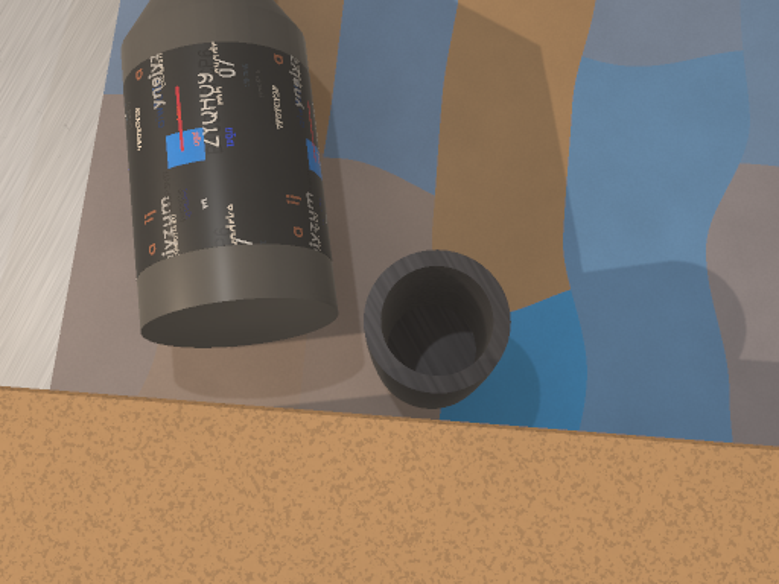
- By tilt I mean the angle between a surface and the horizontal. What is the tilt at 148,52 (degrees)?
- 35°
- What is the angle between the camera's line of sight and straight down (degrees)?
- 15°
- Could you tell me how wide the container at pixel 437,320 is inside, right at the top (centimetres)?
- 3 centimeters
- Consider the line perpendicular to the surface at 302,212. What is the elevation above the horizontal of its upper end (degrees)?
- 39°
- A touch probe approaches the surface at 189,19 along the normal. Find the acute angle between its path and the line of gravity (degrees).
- 6°
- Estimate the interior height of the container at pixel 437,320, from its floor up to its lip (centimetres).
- 4 centimeters
